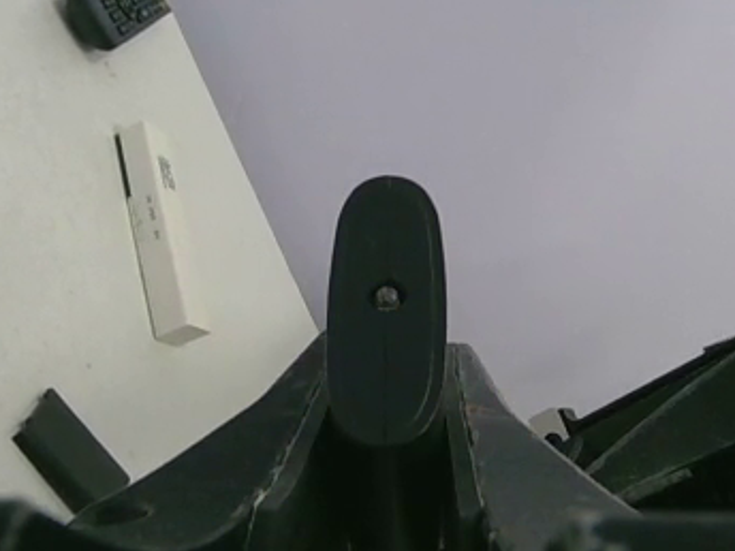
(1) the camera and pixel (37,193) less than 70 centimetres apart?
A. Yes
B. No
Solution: A
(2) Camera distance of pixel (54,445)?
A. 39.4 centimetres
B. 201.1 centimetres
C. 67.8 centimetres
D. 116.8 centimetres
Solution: A
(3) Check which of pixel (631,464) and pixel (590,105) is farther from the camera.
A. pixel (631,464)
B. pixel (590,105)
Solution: B
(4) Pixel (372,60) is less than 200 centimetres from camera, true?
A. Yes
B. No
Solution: A
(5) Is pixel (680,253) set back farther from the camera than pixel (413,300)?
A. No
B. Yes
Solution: B
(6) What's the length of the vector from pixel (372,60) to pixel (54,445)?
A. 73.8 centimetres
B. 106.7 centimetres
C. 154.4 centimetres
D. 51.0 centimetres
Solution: D
